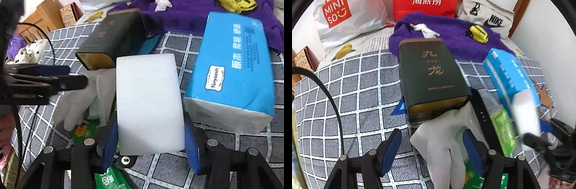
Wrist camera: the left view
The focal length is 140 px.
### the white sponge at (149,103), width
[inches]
1.9 inches

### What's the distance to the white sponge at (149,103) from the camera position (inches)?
4.0 inches

